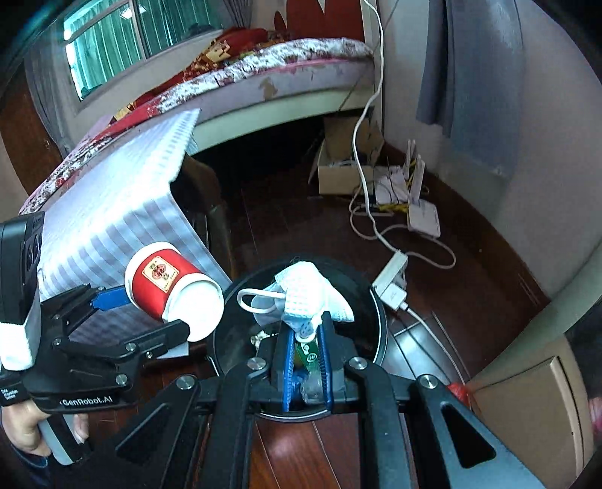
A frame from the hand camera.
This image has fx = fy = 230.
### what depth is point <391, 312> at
around 52.2cm

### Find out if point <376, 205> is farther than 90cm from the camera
no

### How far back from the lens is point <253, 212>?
around 82.9cm

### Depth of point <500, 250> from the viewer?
around 51.0cm

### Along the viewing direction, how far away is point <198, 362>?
around 50.5cm

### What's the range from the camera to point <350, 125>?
around 83.4cm

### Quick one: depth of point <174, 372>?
around 49.0cm

